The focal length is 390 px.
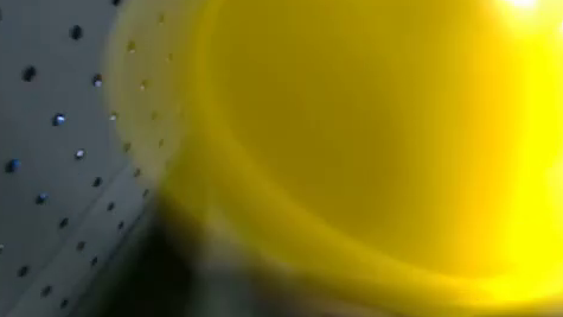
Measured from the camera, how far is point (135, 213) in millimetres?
234

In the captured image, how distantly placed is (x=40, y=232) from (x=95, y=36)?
84 mm

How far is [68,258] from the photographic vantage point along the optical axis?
0.622 feet

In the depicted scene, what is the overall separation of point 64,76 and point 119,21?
0.116 ft

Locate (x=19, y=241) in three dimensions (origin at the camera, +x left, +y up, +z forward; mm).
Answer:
(103, -33, 159)

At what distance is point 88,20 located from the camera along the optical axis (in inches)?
6.10

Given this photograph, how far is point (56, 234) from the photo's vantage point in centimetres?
17.7

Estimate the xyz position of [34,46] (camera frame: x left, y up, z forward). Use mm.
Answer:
(83, 38, 137)

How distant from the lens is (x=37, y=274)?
17.5cm

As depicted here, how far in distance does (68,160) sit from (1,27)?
0.061 m

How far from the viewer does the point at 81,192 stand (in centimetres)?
18.4

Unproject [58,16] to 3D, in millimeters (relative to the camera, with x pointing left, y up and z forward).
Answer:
(78, 50, 142)

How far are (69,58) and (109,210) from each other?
3.46 inches

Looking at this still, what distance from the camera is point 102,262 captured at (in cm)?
22.1

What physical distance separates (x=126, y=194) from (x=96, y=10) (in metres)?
0.100

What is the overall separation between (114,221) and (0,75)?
0.352ft

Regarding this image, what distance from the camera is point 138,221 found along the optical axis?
242mm

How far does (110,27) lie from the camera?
0.166 m
